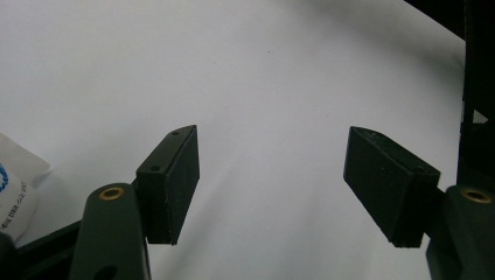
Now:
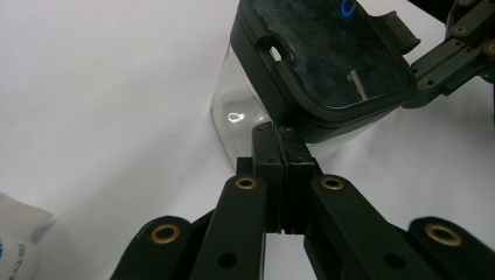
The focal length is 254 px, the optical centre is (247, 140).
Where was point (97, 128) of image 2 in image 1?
[88, 96]
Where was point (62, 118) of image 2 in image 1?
[57, 87]
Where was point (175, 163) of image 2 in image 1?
[158, 128]
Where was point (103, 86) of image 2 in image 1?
[94, 61]
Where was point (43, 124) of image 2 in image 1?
[41, 91]
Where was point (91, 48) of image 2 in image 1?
[84, 27]
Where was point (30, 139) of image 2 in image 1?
[30, 104]
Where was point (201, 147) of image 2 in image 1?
[182, 115]
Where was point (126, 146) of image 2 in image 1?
[114, 112]
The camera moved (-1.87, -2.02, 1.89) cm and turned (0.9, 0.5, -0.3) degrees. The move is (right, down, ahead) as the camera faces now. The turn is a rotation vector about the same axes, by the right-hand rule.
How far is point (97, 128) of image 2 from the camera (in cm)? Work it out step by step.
Match in image 1: (88, 96)
Lens distortion: small
Corrected for the turn = (88, 96) rotated by (-0.9, -0.5, 0.3) degrees = (86, 99)
Parallax in y = 99 − 128 = -29 px
Pixels from centre = 99 − 140 = -41 px
Depth = (focal length × move down − pixels from centre × move ahead) / parallax = (254 × (-2.02) − (-41) × 1.89) / (-29) = (-513.08 − (-77.49)) / (-29) = -435.59 / (-29) = 15.0 cm
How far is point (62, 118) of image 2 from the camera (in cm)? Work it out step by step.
Match in image 1: (57, 87)
Lens distortion: small
Corrected for the turn = (57, 87) rotated by (-0.9, -0.5, 0.3) degrees = (54, 90)
Parallax in y = 90 − 118 = -28 px
Pixels from centre = 90 − 140 = -50 px
Depth = (focal length × move down − pixels from centre × move ahead) / parallax = (254 × (-2.02) − (-50) × 1.89) / (-28) = (-513.08 − (-94.5)) / (-28) = -418.58 / (-28) = 14.9 cm
